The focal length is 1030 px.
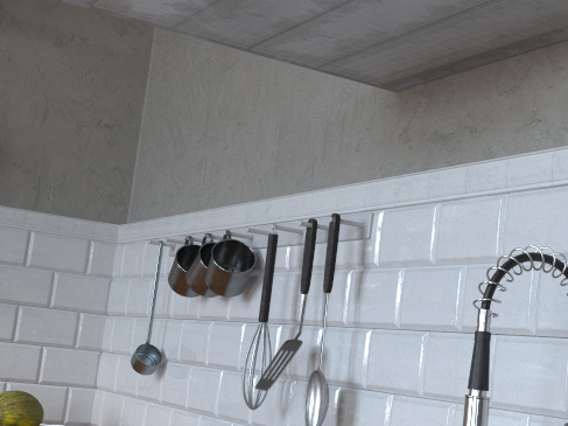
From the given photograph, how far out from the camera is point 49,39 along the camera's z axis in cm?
347

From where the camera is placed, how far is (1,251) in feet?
10.9

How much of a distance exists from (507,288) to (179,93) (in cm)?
187

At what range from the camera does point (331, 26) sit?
1784mm

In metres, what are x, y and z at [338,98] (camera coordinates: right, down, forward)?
(0.13, -0.26, 2.38)

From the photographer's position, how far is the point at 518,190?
1.70 metres

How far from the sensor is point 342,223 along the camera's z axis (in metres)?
2.07

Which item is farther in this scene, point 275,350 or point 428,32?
point 275,350

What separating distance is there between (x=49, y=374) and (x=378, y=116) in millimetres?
1649

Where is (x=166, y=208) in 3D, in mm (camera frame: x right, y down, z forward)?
(-366, -15, 3259)

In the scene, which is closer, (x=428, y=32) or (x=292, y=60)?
(x=428, y=32)

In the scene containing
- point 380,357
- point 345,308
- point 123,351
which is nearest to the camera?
point 380,357

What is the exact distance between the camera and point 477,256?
176 cm

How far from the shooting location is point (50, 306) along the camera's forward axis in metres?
3.38

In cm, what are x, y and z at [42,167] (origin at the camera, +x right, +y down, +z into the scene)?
(-79, -15, 344)

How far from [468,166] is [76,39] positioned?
2.04m

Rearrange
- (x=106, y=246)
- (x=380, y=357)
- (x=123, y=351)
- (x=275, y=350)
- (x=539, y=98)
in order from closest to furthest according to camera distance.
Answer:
(x=539, y=98) < (x=380, y=357) < (x=275, y=350) < (x=123, y=351) < (x=106, y=246)

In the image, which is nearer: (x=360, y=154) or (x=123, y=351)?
(x=360, y=154)

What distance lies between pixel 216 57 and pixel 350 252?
116cm

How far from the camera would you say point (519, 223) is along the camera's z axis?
167 centimetres

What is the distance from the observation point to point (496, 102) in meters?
1.85

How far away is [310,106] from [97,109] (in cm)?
125

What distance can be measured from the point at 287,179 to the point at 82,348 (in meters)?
1.21
